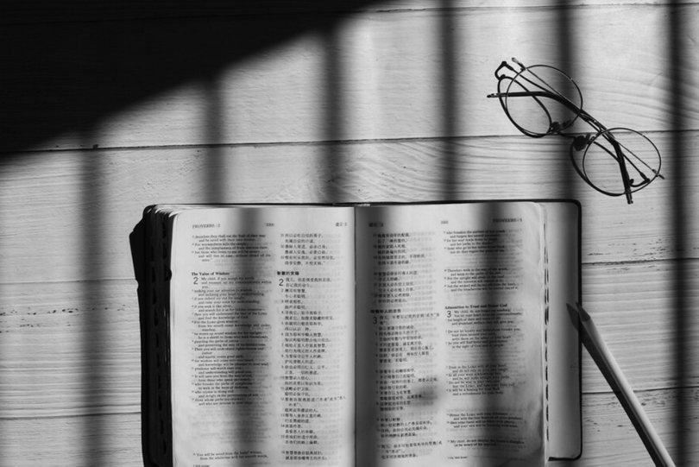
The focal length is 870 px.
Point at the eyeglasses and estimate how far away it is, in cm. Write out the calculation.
Pixel: (560, 111)
Edges: (498, 68), (648, 184)
Span in the image = √((648 - 498)² + (184 - 68)²) = 190 px
Real span ≈ 13.2 cm
Depth = focal length · real span / span in the image = 870 · 13.2 / 190 = 60.4 cm
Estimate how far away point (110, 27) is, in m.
0.603
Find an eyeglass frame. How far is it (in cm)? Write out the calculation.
Pixel: (578, 138)
Edges: (497, 67), (647, 185)
Span in the image = √((647 - 497)² + (185 - 67)²) = 191 px
Real span ≈ 13.3 cm
Depth = focal length · real span / span in the image = 870 · 13.3 / 191 = 60.6 cm
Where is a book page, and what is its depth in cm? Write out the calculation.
Pixel: (450, 335)
Edges: (450, 205), (450, 464)
Span in the image = 464 - 205 = 259 px
Real span ≈ 17.7 cm
Depth = focal length · real span / span in the image = 870 · 17.7 / 259 = 59.5 cm
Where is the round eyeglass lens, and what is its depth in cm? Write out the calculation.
Pixel: (608, 164)
Edges: (573, 160), (659, 160)
Span in the image = 659 - 573 = 86 px
Real span ≈ 6.0 cm
Depth = focal length · real span / span in the image = 870 · 6.0 / 86 = 60.7 cm
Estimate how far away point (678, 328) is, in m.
0.610
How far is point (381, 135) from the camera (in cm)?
60.3
